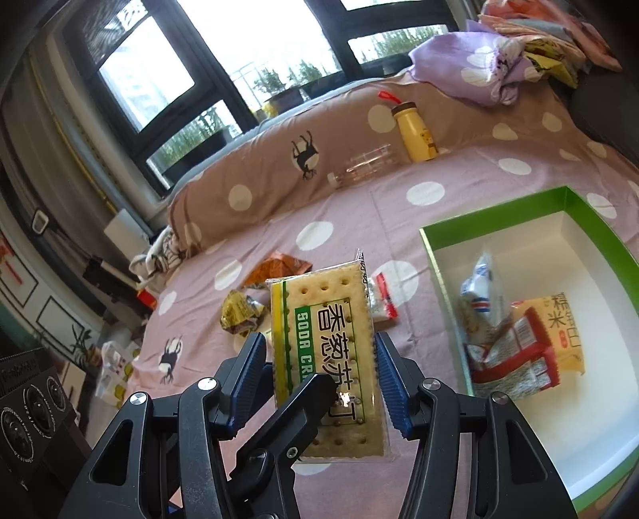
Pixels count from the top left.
[request] Which is closer to where the photo was taken from, the blue-white pack near (479, 288) or the green-rimmed white box near (499, 215)? Answer in a sentence.
[reply] That would be the blue-white pack.
[request] Along the viewing direction, how far away is the red-white pack near (515, 359)? Tell me briefly.
[reply] 5.2in from the camera.
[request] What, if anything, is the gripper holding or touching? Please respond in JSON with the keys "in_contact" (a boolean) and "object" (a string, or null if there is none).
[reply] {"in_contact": true, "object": "soda cracker pack"}
[request] From the camera, how far is the spot at pixel (244, 154)? Answer in a sentence.
[reply] The spot at pixel (244, 154) sits about 22.9in away.
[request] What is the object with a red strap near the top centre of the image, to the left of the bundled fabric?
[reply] A yellow bottle
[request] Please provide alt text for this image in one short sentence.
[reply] A black gripper with blue pads holds a packet of crackers above a pink polka-dot sheet, beside a green-rimmed white box of snacks.
